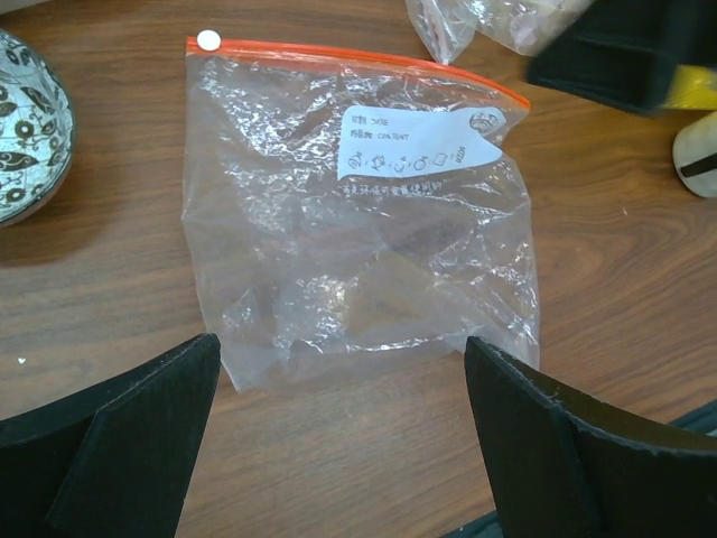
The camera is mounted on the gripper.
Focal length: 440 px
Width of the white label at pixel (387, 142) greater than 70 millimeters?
No.
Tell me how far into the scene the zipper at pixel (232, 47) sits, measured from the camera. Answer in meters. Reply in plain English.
Measured from the camera, the zipper at pixel (232, 47) is 0.322 meters away.
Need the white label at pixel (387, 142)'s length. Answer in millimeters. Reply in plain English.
At full length, the white label at pixel (387, 142) measures close to 114 millimeters.
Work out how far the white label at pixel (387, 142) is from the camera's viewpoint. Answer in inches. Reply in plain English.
The depth of the white label at pixel (387, 142) is 13.4 inches.
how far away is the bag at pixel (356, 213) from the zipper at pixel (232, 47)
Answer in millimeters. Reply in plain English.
Going straight from the zipper at pixel (232, 47) to the bag at pixel (356, 213) covers 153 millimeters.
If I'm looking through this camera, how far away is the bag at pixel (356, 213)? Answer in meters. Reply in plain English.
The distance between the lens and the bag at pixel (356, 213) is 0.334 meters.
